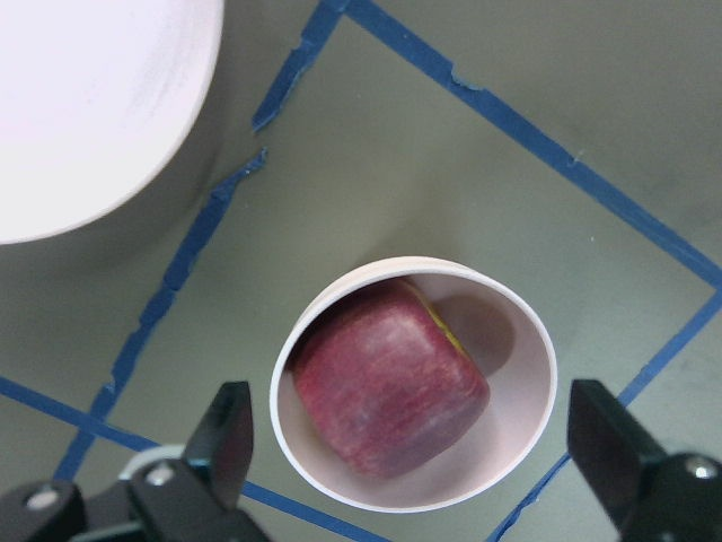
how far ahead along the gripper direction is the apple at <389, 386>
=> Around 44 millimeters to go.
